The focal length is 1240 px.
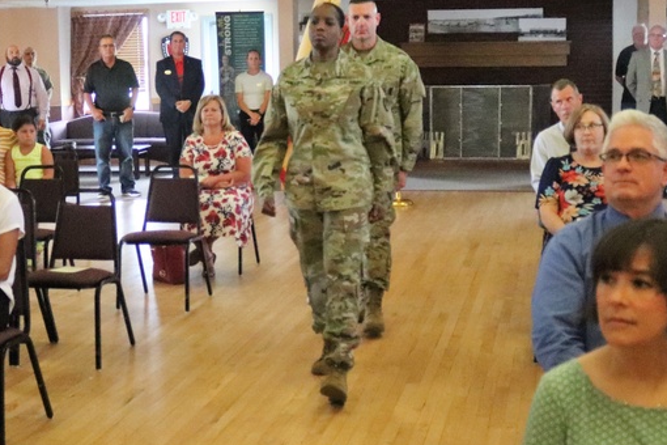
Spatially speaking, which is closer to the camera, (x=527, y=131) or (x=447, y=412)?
(x=447, y=412)

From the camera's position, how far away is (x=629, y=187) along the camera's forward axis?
289 centimetres

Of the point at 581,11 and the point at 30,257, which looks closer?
the point at 30,257

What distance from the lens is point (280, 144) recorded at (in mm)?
5491

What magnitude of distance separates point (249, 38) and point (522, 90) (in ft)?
13.5

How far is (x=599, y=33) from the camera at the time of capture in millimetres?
16175

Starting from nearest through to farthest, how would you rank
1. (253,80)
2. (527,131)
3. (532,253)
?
(532,253)
(253,80)
(527,131)

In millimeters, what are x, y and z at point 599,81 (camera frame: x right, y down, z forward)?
(3433, -1820, 16286)

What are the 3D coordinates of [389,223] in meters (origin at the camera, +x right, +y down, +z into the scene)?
(0.28, 0.00, 6.28)

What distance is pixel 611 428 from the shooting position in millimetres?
2073

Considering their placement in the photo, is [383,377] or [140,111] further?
[140,111]

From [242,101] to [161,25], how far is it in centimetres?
591

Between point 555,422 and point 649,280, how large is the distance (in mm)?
286

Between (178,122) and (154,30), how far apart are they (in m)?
5.58

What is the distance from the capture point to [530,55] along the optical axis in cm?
1618

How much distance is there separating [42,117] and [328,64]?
23.9ft

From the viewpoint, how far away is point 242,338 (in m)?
6.36

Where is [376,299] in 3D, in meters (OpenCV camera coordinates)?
(0.22, 0.39, 6.42)

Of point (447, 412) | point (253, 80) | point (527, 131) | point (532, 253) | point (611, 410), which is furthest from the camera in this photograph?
point (527, 131)

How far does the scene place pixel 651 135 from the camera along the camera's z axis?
289cm

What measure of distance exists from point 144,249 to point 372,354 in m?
3.80

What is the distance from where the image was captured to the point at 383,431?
4.79 meters

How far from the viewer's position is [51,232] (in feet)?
22.8
